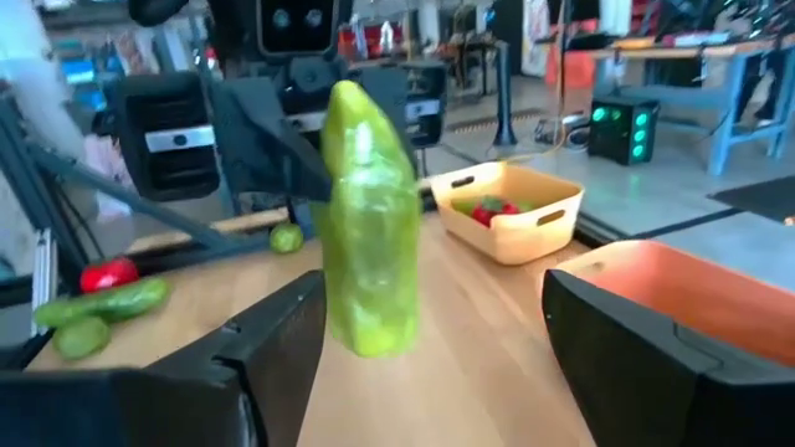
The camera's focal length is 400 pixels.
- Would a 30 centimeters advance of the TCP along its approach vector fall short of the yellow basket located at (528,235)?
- Yep.
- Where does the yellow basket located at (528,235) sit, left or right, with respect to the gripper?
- Right.
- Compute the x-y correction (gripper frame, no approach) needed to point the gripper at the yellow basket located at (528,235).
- Right: 15.4 centimeters, then down: 13.7 centimeters.
